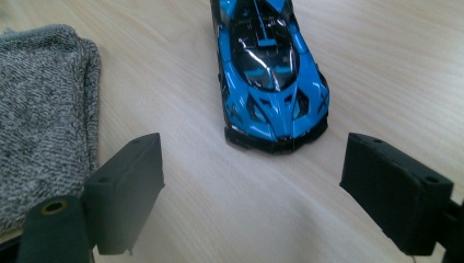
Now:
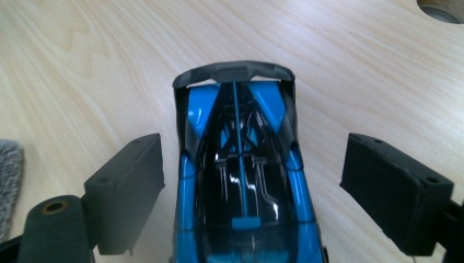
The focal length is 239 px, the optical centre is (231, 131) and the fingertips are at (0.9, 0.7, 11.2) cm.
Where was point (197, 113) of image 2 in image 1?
[226, 2]
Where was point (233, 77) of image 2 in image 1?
out of view
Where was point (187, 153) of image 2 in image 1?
[222, 23]
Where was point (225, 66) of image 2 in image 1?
out of view
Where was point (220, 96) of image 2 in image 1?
out of view
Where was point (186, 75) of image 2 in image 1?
out of view
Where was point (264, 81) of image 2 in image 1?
out of view
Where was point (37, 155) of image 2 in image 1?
[107, 51]
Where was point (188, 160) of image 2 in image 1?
[223, 27]
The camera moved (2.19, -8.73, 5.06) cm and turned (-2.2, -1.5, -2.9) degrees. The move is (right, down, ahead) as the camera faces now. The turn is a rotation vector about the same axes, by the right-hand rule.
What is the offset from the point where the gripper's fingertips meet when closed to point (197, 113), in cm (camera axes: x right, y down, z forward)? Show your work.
In image 1: (226, 2)
Lens distortion: small
Corrected for the turn = (226, 2) rotated by (2.2, 1.5, 2.9) degrees = (239, -10)
Parallax in y = -10 - 113 = -123 px
Pixels from centre = -10 - 131 = -141 px
Depth = (focal length * move down - pixels from centre * move ahead) / parallax = (239 * (-8.73) - (-141) * 5.06) / (-123) = (-2086.47 - (-713.46)) / (-123) = -1373.01 / (-123) = 11.2 cm
Right of the camera = (x - centre x) * depth / focal length = (197 - 231) * 11.2 / 239 = -1.6 cm
Down from the camera = (y - centre y) * depth / focal length = (113 - 131) * 11.2 / 239 = -0.8 cm
Offset = (right, down, depth) - fingertips = (-1.6, -0.8, 11.2) - (0.9, 0.7, 11.2) = (-2.5, -1.5, 0.0) cm
Between the fingers? maybe
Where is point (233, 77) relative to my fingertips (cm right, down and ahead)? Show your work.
In image 1: out of view, so can't triangulate
Estimated depth ≈ 13.3 cm
Right of the camera = (x - centre x) * depth / focal length = (233 - 231) * 13.3 / 239 = 0.1 cm
Down from the camera = (y - centre y) * depth / focal length = (77 - 131) * 13.3 / 239 = -3.0 cm
Offset = (right, down, depth) - fingertips = (0.1, -3.0, 13.3) - (0.9, 0.7, 11.2) = (-0.8, -3.7, 2.1) cm
Between the fingers? no
